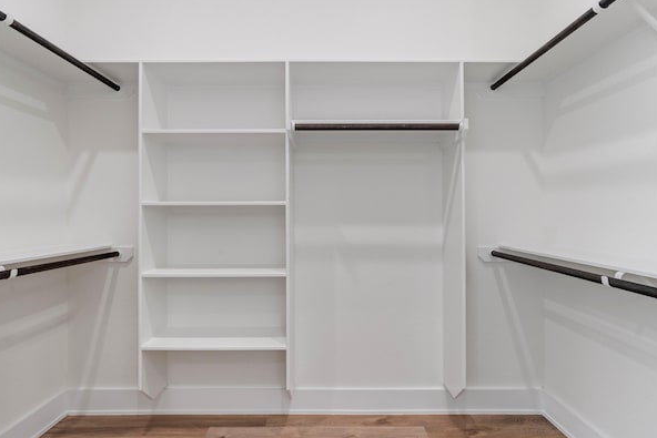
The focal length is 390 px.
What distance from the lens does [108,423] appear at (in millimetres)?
2130

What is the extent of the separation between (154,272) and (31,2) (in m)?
1.47

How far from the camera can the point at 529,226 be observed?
2245 mm

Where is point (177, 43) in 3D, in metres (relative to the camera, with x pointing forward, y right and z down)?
(2.23, -0.87, -1.00)

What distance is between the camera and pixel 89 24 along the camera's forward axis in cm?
222

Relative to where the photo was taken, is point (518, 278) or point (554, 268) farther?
point (518, 278)

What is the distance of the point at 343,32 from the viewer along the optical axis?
2242 mm

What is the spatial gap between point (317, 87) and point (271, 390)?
1741 millimetres

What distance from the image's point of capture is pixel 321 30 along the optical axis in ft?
7.35

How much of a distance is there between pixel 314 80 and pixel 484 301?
5.14ft

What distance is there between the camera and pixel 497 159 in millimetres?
2251

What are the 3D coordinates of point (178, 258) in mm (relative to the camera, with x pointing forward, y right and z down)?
(2230, -854, 226)

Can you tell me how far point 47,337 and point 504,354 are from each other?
248 cm

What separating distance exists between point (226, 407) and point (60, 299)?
3.58 feet

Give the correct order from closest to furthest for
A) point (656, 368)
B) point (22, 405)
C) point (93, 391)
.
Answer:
point (656, 368)
point (22, 405)
point (93, 391)

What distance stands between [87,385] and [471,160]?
252 cm

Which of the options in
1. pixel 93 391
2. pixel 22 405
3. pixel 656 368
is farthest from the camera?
pixel 93 391

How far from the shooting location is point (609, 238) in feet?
5.60

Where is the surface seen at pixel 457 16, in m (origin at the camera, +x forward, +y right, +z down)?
(2.25, 0.74, -1.16)

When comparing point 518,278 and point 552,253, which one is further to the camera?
point 518,278

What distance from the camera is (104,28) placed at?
2223 mm

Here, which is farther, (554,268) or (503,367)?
(503,367)

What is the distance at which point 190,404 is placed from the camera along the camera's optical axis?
223 centimetres
